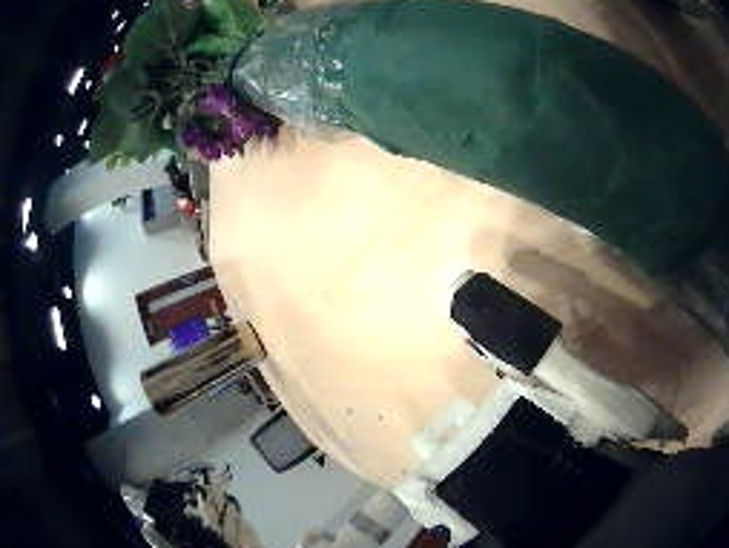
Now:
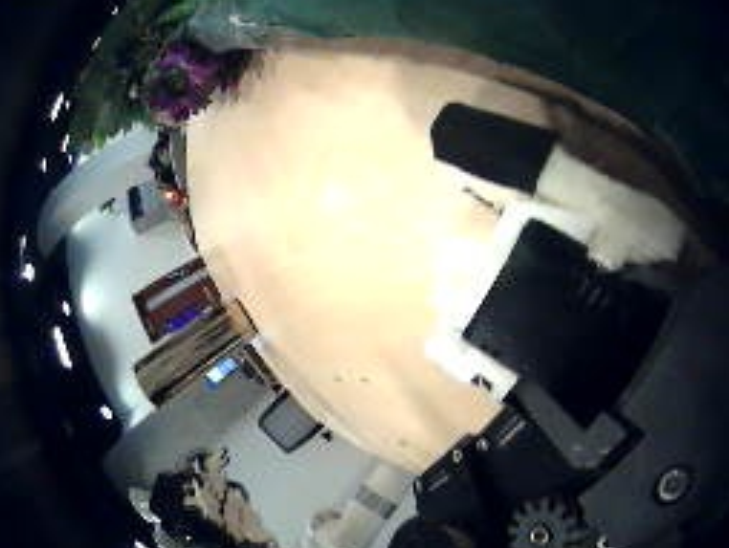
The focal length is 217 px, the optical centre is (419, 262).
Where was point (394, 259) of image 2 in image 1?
[423, 327]
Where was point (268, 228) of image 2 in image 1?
[296, 273]
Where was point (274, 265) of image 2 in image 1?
[297, 305]
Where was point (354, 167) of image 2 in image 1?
[393, 248]
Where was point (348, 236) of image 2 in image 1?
[381, 301]
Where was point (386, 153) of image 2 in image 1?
[424, 243]
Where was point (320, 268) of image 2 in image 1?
[348, 320]
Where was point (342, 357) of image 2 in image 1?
[358, 395]
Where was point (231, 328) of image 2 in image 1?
[239, 351]
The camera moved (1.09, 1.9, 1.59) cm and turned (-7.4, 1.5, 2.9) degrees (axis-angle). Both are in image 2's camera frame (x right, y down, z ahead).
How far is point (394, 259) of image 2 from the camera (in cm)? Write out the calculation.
Match in image 1: (423, 327)
Lens distortion: small
Corrected for the turn = (423, 327) rotated by (7.4, -1.5, -2.9) degrees = (420, 297)
Disparity in y = 297 − 259 = 38 px
Pixels from centre = 297 − 262 = 35 px
Depth = (focal length × move down − pixels from centre × move ahead) ÷ disparity = (217 × 1.9 − 35 × 1.59) ÷ 38 = (412.3 − 55.65) ÷ 38 = 356.65 ÷ 38 = 9.4 cm
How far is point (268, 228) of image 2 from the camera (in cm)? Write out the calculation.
Match in image 1: (296, 273)
Lens distortion: too large to triangulate
Estimated depth ≈ 14.1 cm
